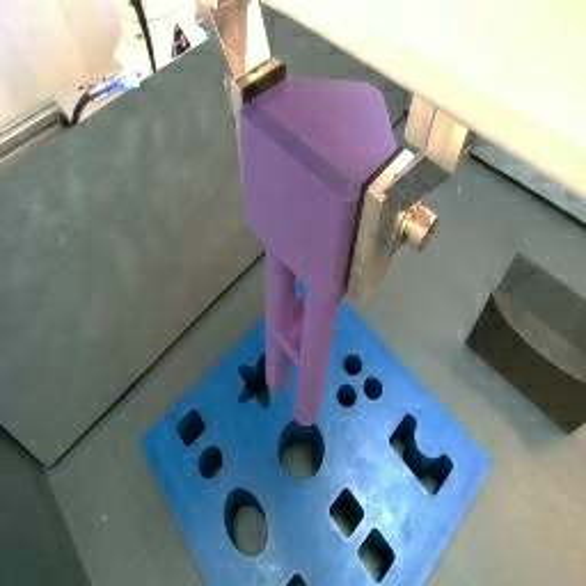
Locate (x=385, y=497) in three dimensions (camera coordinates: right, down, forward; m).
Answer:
(0.084, 0.128, 0.301)

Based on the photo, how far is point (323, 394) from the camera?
34.5cm

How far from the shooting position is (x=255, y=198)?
6.00 inches

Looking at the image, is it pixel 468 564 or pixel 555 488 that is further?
pixel 555 488

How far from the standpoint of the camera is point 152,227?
1.319ft

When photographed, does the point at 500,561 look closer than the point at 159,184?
Yes

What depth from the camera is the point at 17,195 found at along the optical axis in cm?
33.0

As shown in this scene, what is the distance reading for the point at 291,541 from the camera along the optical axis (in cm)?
29.0

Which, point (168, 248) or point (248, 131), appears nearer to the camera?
point (248, 131)

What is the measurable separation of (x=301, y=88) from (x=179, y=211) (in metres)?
0.30

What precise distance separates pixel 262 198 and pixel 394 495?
24.2 cm

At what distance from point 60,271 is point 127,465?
0.538ft

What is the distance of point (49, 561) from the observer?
303 mm

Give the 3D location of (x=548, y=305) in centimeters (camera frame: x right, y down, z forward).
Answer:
(30.4, 0.9, 41.2)

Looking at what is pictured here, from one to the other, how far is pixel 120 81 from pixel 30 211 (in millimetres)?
302

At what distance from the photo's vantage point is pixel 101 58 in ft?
2.17

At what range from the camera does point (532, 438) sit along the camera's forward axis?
0.36m

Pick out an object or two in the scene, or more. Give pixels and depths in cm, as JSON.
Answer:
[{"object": "blue block", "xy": [381, 493], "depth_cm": 30.3}]
